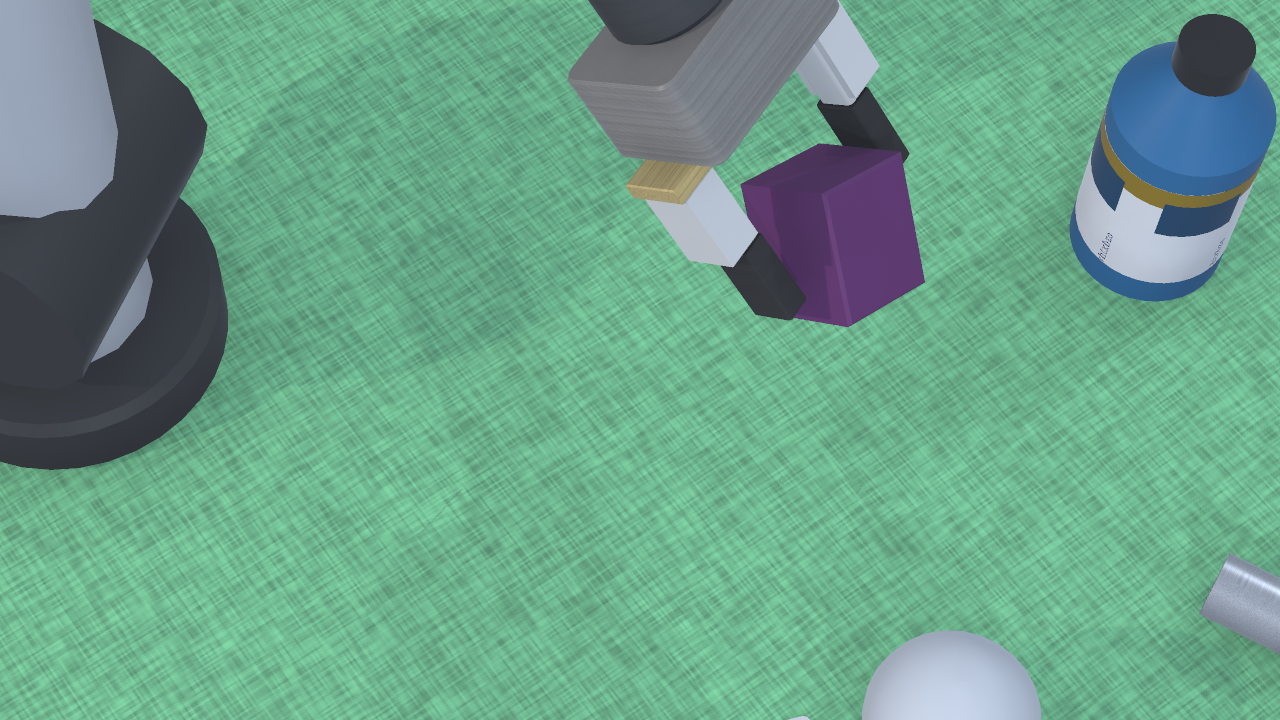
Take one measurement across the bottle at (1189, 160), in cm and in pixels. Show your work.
True span ~ 6.4 cm
Edge pixels: (1099, 129), (1252, 182)
Apparent span = sqrt((1252 - 1099)**2 + (182 - 129)**2) = 162 px
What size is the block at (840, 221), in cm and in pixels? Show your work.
True span ~ 5.7 cm
Edge pixels: (807, 149), (881, 307)
Apparent span = sqrt((881 - 807)**2 + (307 - 149)**2) = 174 px
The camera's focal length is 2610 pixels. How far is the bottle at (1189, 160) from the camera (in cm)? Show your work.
Distance = focal length * true span / apparent span = 2610 * 6.4 / 162 = 103.1 cm
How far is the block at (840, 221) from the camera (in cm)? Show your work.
Distance = focal length * true span / apparent span = 2610 * 5.7 / 174 = 85.5 cm
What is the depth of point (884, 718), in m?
0.95
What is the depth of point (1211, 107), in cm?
101.2
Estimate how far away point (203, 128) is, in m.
1.01
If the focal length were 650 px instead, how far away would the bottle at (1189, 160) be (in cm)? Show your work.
Distance = focal length * true span / apparent span = 650 * 6.4 / 162 = 25.7 cm
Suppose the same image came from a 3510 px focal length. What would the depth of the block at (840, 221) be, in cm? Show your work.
Distance = focal length * true span / apparent span = 3510 * 5.7 / 174 = 115.0 cm
